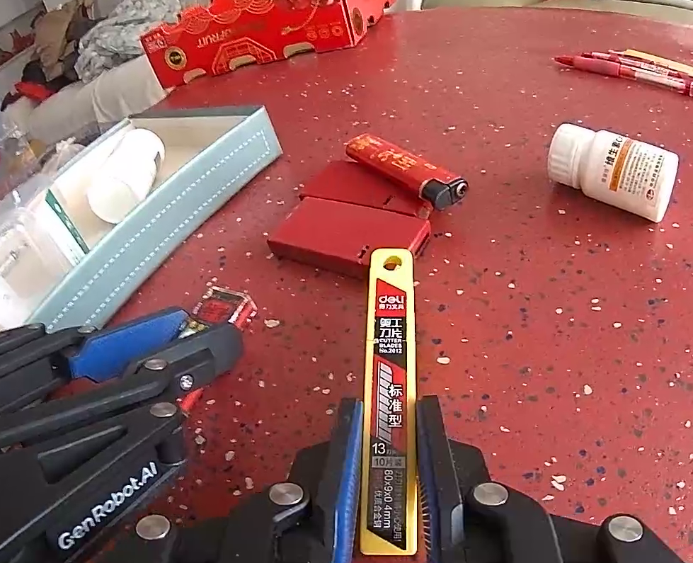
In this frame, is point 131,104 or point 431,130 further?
point 131,104

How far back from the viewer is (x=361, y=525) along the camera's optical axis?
9.8cm

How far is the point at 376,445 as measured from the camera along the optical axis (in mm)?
111

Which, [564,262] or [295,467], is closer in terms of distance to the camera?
[295,467]

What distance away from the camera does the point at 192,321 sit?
0.18 m

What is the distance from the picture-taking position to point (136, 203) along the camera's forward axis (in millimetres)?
258

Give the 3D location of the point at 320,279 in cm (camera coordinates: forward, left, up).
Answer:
(18.9, 1.1, 0.1)

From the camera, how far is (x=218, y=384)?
16.4 centimetres

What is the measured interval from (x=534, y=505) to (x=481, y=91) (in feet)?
0.95

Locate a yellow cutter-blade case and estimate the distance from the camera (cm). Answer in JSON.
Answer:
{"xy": [391, 380], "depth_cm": 12.2}

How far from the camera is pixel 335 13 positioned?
0.41 meters

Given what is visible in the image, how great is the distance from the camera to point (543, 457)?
11.2 cm

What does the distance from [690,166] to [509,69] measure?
0.577 feet

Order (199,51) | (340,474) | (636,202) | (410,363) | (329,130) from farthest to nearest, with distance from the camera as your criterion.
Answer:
(199,51) > (329,130) > (636,202) > (410,363) > (340,474)

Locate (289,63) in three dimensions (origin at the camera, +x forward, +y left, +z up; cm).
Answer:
(44.8, 6.8, 24.6)

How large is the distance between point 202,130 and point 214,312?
18.9 cm

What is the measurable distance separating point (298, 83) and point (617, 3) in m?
0.85

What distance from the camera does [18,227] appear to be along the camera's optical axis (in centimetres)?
17.9
